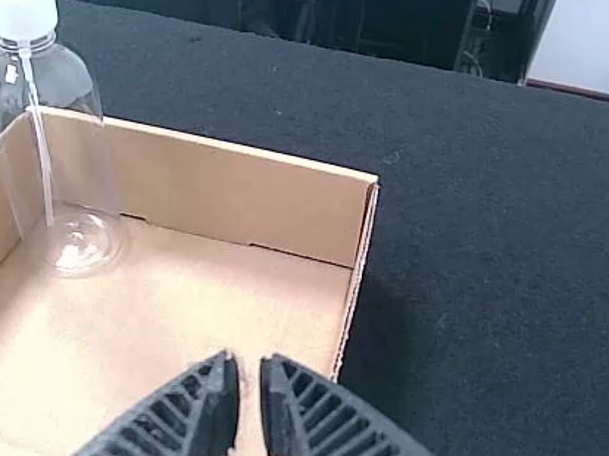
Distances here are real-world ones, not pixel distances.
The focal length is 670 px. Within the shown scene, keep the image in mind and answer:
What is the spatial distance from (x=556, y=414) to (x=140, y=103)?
0.26 m

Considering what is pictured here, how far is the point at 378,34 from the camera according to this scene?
131.1 centimetres

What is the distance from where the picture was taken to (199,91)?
0.38 meters

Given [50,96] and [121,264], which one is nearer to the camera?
[50,96]

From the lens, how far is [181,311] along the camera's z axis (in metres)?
0.27

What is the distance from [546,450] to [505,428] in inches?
0.60

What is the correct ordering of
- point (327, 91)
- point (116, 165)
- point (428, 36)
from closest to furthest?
point (116, 165) < point (327, 91) < point (428, 36)

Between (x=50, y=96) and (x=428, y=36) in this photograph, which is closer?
(x=50, y=96)

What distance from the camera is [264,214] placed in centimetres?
28.2

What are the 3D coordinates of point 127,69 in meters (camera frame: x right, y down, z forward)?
(-0.104, -0.093, 0.395)

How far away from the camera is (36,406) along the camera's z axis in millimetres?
235

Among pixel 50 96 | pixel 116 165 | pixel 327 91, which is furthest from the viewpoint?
pixel 327 91

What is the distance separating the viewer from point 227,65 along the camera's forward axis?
15.96 inches

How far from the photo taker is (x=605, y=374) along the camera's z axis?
262mm

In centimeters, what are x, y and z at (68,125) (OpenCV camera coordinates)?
(-8.5, -3.7, 24.2)

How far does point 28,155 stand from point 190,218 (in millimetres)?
76

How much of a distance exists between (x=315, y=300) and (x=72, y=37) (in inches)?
9.88

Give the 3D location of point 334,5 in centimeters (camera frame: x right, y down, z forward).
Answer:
(5.2, -38.4, 117.5)

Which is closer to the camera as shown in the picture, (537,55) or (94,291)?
(94,291)

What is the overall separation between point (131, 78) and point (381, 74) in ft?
0.49

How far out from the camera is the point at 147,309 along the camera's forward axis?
0.881ft

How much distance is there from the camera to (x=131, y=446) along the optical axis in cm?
10.0

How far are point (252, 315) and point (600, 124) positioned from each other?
243 millimetres
